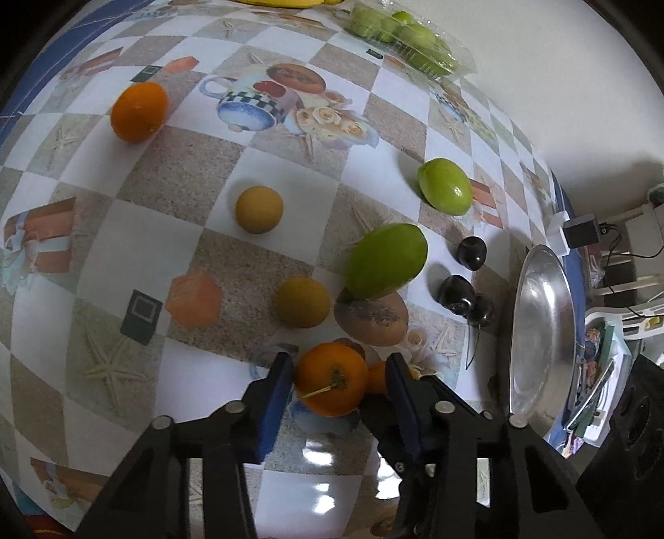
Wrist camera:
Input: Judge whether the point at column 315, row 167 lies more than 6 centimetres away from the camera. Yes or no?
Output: yes
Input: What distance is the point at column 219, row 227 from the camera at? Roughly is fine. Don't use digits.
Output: twelve centimetres
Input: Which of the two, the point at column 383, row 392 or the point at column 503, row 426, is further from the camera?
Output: the point at column 383, row 392
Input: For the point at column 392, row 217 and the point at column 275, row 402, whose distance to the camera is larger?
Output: the point at column 392, row 217
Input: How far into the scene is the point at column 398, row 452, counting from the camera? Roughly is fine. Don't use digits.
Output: eight centimetres
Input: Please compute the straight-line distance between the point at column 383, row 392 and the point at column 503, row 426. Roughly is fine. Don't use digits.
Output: six centimetres
